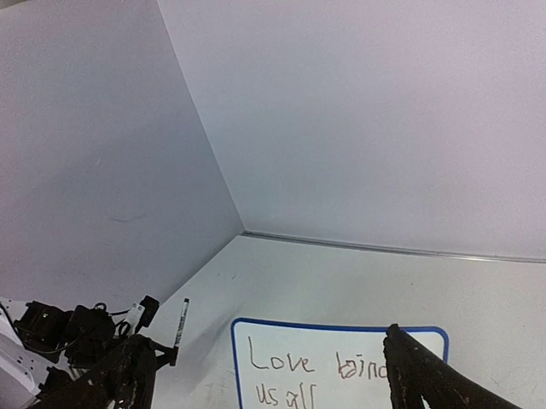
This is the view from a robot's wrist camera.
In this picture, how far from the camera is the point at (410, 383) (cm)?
7.5 cm

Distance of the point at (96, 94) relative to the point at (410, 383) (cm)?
86.0 cm

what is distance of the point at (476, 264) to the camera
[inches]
21.3 in

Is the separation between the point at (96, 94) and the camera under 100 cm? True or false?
true

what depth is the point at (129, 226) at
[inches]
30.3 in

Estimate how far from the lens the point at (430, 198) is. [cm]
61.1 cm

